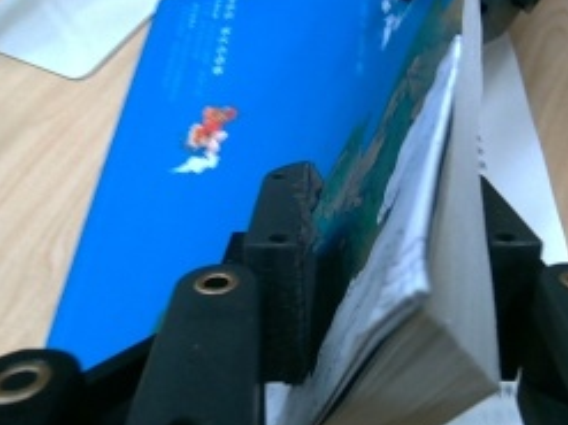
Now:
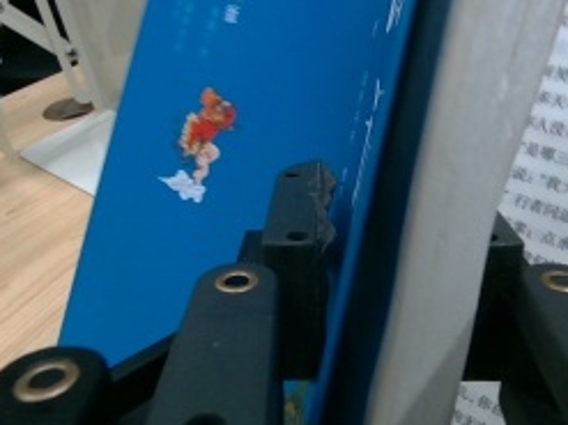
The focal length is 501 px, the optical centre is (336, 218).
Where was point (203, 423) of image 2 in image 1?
on the gripper
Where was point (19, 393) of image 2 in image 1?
on the gripper
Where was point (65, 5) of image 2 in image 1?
out of view
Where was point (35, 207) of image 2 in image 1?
out of view
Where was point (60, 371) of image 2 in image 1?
on the gripper
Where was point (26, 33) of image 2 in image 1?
out of view
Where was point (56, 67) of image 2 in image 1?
out of view
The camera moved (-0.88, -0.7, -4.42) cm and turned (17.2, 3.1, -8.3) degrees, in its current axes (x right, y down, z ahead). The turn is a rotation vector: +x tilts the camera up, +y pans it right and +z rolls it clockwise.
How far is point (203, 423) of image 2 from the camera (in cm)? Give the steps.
In image 1: it moves with the camera, so can't triangulate
Depth by eye ≈ 5.4 cm
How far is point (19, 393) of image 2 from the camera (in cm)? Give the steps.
In image 1: it moves with the camera, so can't triangulate
Depth by eye ≈ 5.8 cm
